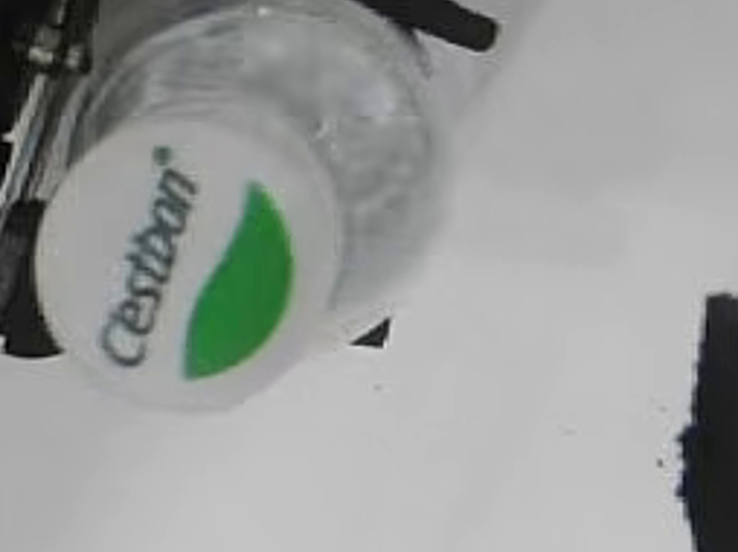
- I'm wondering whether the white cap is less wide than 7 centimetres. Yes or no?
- yes
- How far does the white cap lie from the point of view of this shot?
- around 14.3 centimetres
